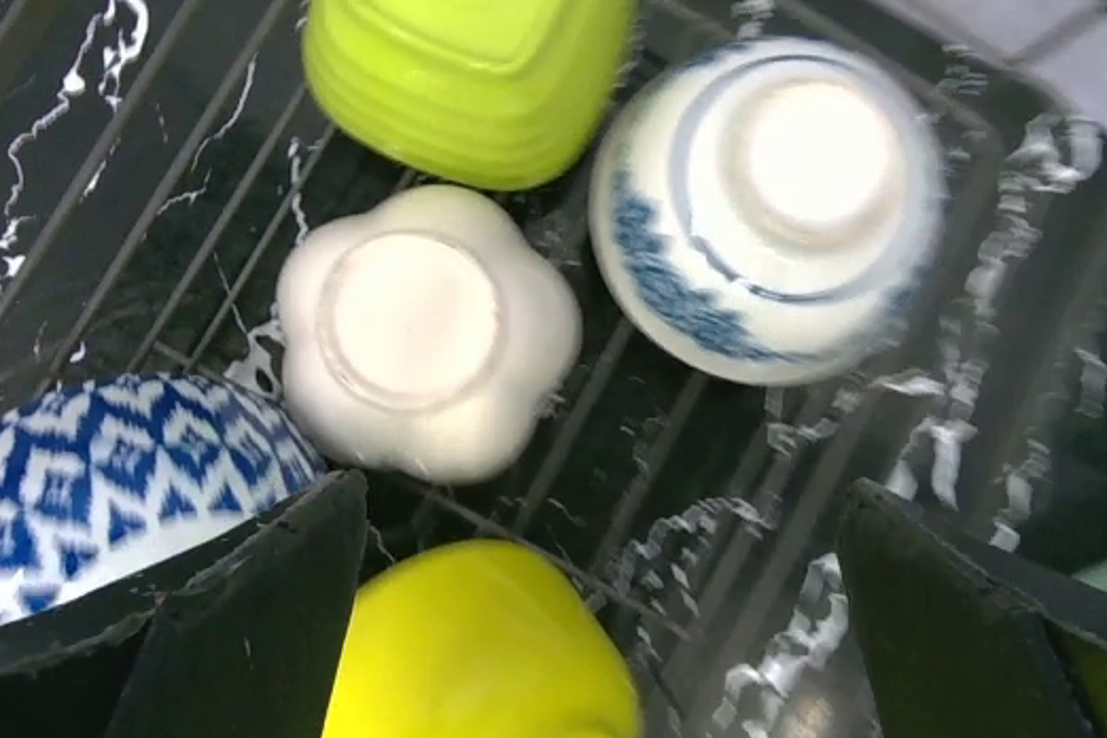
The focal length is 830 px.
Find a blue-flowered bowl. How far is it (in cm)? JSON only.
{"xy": [768, 187], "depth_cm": 23.5}
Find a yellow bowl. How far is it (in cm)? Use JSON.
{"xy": [471, 11], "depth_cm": 23.9}
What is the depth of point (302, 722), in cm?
12.0
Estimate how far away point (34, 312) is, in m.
0.290
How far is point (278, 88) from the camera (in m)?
0.301
